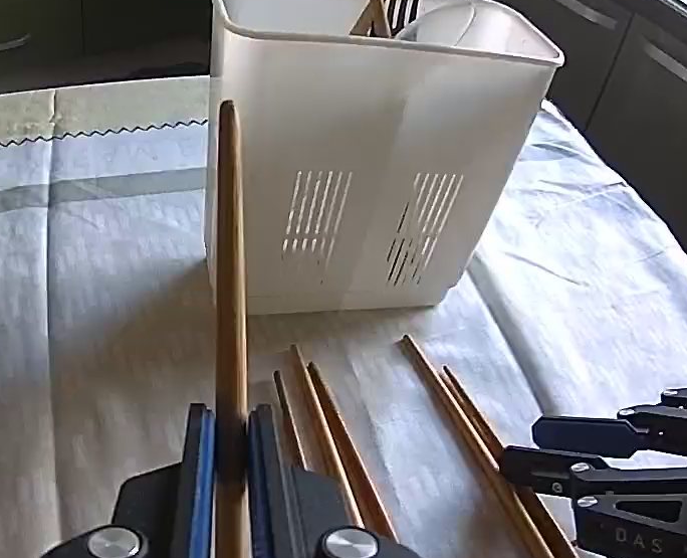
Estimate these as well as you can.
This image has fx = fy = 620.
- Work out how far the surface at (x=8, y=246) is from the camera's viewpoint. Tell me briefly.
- I'd say 31.2 centimeters.
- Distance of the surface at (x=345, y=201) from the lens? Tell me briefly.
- 26.8 centimeters or so.
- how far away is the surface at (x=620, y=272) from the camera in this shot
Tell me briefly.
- Estimated at 41.3 centimeters.
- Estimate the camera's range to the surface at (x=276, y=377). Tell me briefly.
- I'd say 29.0 centimeters.
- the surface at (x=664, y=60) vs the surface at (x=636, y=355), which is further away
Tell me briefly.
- Farther: the surface at (x=664, y=60)
